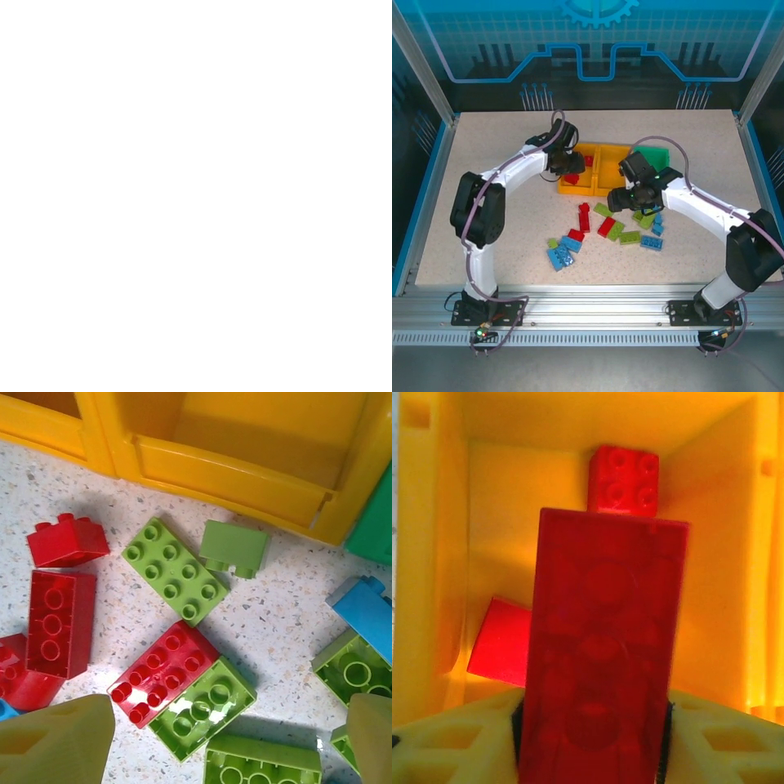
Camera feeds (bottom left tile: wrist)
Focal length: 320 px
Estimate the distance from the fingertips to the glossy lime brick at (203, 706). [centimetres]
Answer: 11 centimeters
